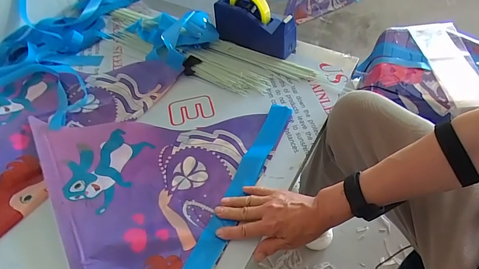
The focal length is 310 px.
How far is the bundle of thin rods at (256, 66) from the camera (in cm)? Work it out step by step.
Endpoints: (208, 44), (327, 82)
Physical size ≈ 29.0 cm
Apparent size = √((327 - 208)² + (82 - 44)²) = 125 px
Depth = focal length × physical size / apparent size = 310 × 29.0 / 125 = 71.9 cm
